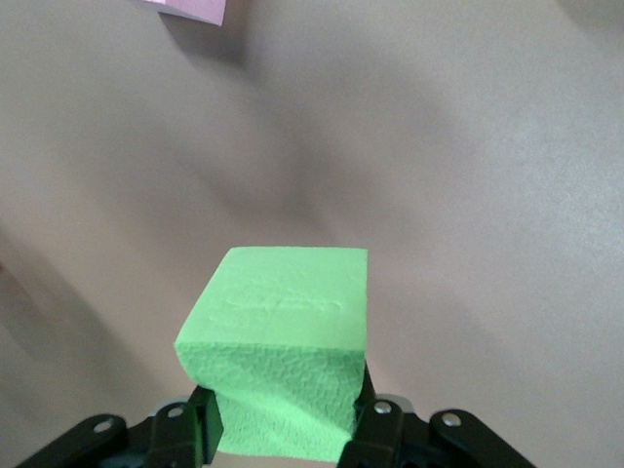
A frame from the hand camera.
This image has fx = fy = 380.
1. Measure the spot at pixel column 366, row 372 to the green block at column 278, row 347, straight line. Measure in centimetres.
5 centimetres
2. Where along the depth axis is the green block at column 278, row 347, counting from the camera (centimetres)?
11 centimetres
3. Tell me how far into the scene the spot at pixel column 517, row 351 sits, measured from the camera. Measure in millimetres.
277 millimetres
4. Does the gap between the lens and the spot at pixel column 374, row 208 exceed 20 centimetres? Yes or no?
Yes
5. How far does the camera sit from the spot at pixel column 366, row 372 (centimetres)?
14 centimetres
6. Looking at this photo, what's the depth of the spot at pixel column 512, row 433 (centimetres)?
30 centimetres
